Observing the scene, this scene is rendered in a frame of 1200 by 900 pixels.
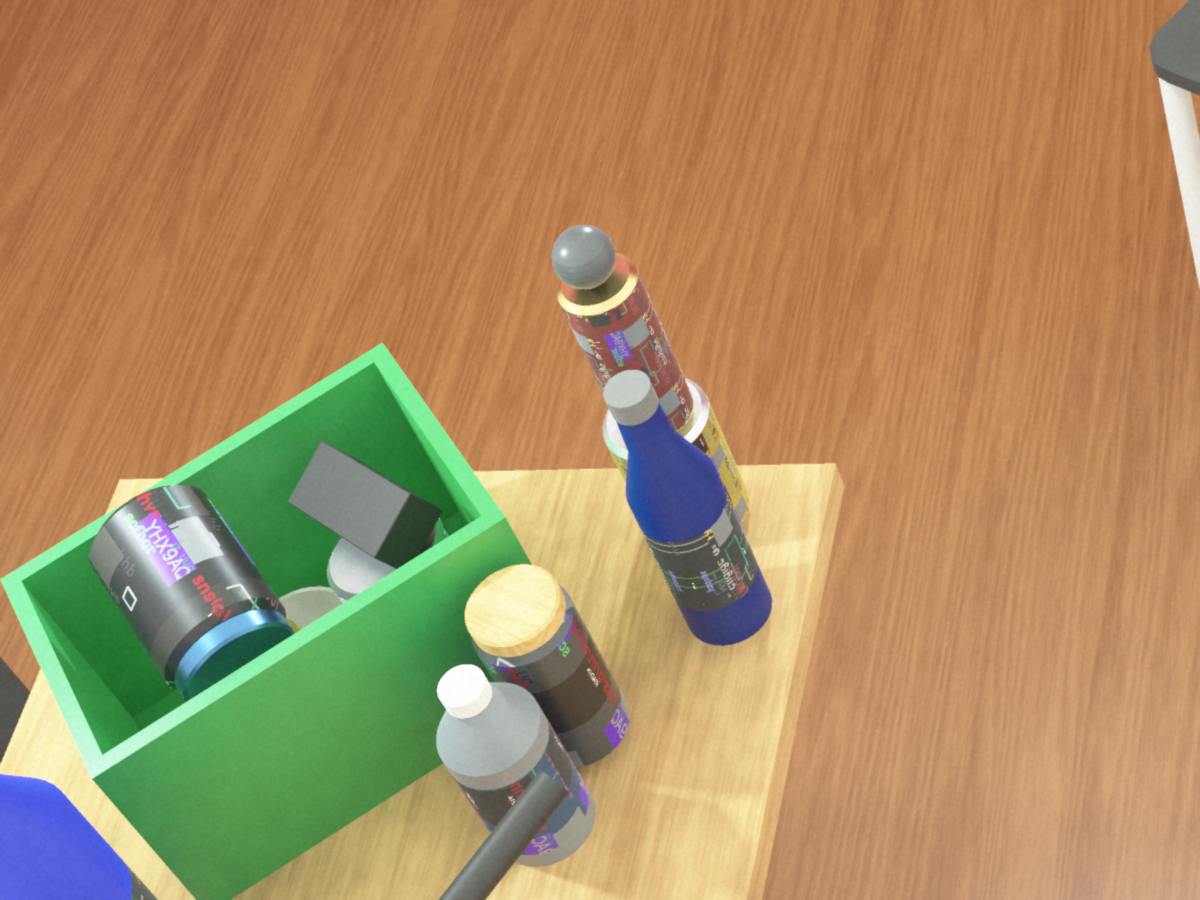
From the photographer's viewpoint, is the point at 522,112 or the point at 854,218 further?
the point at 522,112

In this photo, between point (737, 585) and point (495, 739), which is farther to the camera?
point (737, 585)

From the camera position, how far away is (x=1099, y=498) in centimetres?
267.4

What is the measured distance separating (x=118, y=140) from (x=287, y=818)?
222.5cm

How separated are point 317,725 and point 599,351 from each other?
29.9cm

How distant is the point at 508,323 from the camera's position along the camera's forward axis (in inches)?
123.67

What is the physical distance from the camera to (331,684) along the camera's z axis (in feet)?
5.090

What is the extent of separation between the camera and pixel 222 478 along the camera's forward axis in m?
1.662

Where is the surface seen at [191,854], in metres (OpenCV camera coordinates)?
(-0.263, 0.261, 1.585)

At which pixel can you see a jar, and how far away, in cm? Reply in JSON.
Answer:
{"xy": [186, 587], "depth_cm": 153.6}

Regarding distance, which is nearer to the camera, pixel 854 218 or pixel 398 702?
pixel 398 702

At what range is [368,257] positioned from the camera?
3308 millimetres

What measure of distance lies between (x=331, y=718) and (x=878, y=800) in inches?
42.12

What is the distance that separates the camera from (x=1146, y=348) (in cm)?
278.7

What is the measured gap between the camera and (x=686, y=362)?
2999 millimetres

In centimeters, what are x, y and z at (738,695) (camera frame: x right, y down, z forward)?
(9.0, 16.0, 160.5)

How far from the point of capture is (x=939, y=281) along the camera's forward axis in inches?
116.26

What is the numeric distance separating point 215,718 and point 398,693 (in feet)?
0.411
